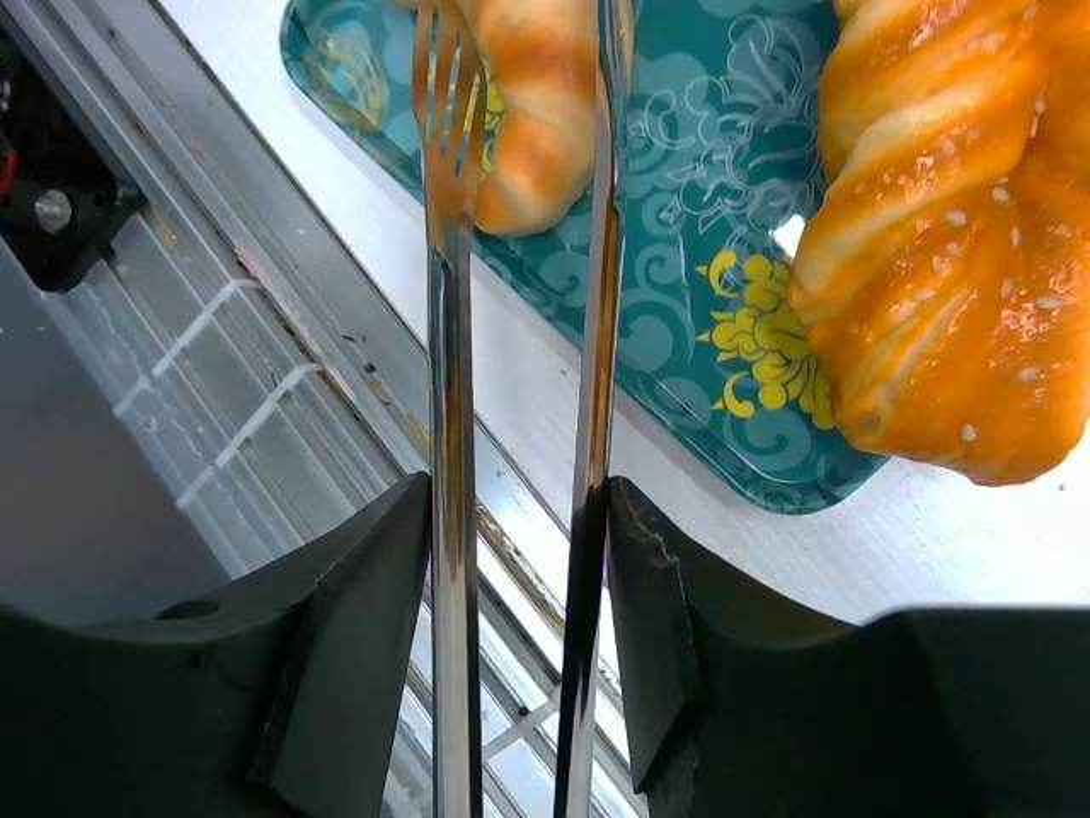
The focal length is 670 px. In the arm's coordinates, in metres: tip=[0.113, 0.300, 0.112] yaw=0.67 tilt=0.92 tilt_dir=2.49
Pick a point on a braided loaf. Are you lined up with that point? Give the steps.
Braided loaf: pixel (939, 256)
Spot straight below the gripper: (609, 462)
Error right in the image: about 0.091 m
Error up in the image: about 0.055 m
Image right, in the arm's axes = (cos(yaw), sin(yaw)) = (cos(0.67), sin(0.67)) = (0.784, 0.621)
Image up, in the arm's axes = (-sin(yaw), cos(yaw)) = (-0.621, 0.784)
Move = error right * image right + error up * image up = 0.091 * (0.784, 0.621) + 0.055 * (-0.621, 0.784) = (0.037, 0.100) m
New position = tip + move = (0.113, 0.300) + (0.037, 0.100) = (0.150, 0.400) m
Distance to move = sqrt(0.037^2 + 0.100^2) = 0.107 m
Lined up (within 0.02 m)? 0.107 >= 0.02, so no
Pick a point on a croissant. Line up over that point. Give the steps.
Croissant: pixel (528, 103)
Spot straight below the gripper: (609, 462)
Error right in the image: about -0.015 m
Error up in the image: about 0.109 m
Image right, in the arm's axes = (cos(yaw), sin(yaw)) = (cos(0.67), sin(0.67)) = (0.784, 0.621)
Image up, in the arm's axes = (-sin(yaw), cos(yaw)) = (-0.621, 0.784)
Move = error right * image right + error up * image up = -0.015 * (0.784, 0.621) + 0.109 * (-0.621, 0.784) = (-0.079, 0.076) m
New position = tip + move = (0.113, 0.300) + (-0.079, 0.076) = (0.034, 0.376) m
Distance to move = sqrt((-0.079)^2 + 0.076^2) = 0.110 m
Lined up to begin with (within 0.02 m)? 0.110 >= 0.02, so no
